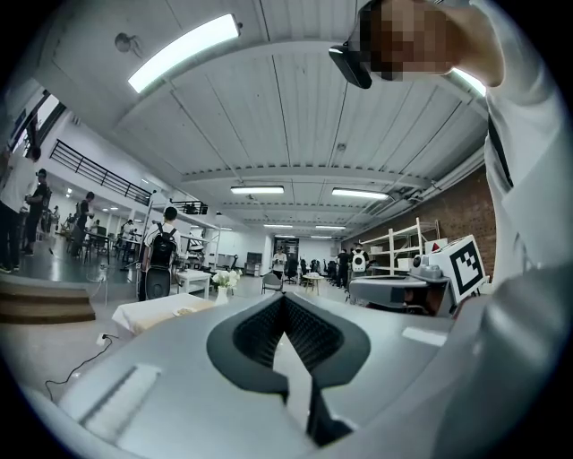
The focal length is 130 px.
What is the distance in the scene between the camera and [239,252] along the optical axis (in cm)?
504.9

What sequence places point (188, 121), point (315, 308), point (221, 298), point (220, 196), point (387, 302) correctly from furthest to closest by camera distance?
point (220, 196)
point (188, 121)
point (221, 298)
point (387, 302)
point (315, 308)

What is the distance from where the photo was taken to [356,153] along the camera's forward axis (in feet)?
6.532

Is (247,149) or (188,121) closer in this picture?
(188,121)

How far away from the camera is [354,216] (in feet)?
14.415

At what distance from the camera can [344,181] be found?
9.331 feet

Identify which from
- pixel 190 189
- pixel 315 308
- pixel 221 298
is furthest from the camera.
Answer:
pixel 190 189

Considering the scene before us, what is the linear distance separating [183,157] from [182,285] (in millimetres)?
2430

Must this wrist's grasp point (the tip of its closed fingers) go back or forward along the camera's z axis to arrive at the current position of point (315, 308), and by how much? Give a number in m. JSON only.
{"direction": "back", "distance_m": 0.033}

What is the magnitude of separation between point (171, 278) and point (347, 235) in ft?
18.102

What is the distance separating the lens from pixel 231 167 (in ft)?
8.130

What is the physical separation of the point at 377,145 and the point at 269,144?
1756mm

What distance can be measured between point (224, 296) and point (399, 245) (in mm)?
4371

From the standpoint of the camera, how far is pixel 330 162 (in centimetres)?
231.8

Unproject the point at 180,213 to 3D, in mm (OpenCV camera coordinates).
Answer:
(-2115, -249, 2416)

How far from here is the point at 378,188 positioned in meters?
2.835

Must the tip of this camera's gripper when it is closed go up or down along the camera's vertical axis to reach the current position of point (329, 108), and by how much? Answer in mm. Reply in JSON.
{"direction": "up", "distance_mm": 1500}

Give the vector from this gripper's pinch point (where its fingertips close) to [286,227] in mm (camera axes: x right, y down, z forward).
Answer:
(172, 1, 4976)

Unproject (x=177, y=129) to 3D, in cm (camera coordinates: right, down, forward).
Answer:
(-165.2, -152.6, 153.7)

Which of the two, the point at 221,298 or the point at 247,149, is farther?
the point at 247,149

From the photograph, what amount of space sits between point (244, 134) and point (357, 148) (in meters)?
1.812

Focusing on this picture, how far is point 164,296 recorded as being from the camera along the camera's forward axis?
1244mm

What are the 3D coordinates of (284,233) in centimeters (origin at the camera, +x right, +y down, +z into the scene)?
(7.9, 29.4, 511.9)

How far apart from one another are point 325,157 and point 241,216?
3.856 metres

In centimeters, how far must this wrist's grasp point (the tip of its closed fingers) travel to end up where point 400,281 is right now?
14.4

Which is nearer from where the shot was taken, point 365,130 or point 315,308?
point 315,308

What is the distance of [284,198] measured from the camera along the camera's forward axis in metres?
4.035
